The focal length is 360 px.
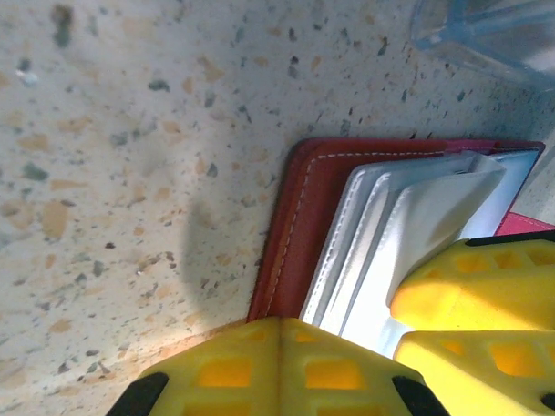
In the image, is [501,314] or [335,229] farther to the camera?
[501,314]

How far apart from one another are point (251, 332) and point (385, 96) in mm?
62

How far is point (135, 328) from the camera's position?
0.219ft

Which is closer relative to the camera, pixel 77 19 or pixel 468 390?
pixel 77 19

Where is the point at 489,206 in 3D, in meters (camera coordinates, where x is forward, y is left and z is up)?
(0.151, -0.090, 0.001)

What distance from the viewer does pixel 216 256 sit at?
0.07 meters

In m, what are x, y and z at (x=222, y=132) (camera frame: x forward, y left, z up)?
(0.059, 0.009, 0.012)

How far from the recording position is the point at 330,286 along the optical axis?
0.10 m

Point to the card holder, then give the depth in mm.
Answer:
[288, 226], 77 mm

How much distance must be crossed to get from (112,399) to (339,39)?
0.08 metres

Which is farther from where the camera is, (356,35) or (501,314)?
(501,314)

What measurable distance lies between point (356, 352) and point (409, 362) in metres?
0.04

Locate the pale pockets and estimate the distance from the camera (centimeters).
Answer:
[411, 218], 10.5 centimeters

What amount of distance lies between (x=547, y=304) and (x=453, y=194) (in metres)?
0.05

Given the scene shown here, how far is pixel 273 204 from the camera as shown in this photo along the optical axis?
7.5 cm

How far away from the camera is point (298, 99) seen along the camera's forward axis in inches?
2.58

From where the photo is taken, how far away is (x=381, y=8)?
0.222ft

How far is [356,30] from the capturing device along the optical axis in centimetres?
6.6

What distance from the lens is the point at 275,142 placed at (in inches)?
2.64
